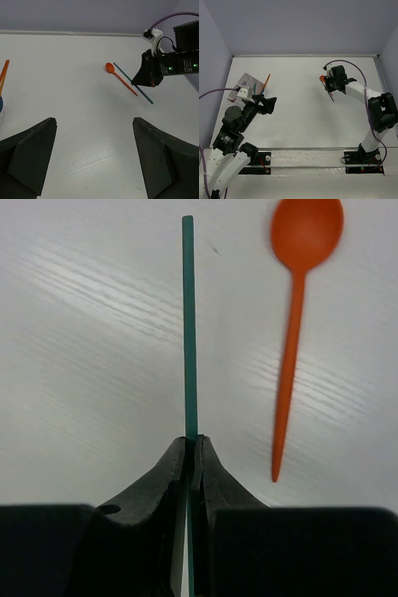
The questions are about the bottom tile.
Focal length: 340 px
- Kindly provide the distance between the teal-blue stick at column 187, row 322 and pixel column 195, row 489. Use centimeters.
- 14.5 cm
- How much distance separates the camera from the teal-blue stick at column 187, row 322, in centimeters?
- 21.4 cm
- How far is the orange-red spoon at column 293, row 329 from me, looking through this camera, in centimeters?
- 20.5 cm
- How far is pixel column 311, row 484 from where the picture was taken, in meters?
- 0.219 m
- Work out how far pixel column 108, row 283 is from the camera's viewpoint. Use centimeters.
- 21.3 cm
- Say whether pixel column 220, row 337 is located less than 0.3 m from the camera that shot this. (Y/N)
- Y
